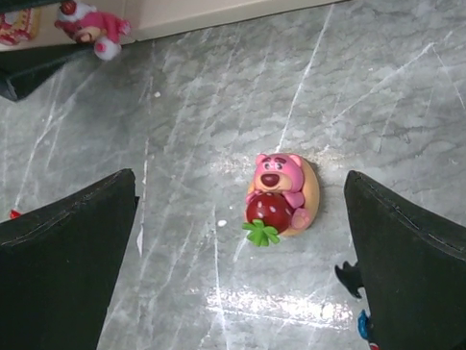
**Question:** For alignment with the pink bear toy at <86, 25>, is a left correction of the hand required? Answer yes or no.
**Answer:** Yes

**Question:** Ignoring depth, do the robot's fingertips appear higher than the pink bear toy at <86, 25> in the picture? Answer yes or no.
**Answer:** No

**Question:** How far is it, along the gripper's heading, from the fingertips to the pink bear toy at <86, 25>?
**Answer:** Approx. 192 mm

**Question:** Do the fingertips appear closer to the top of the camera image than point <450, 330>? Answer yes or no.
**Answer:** Yes

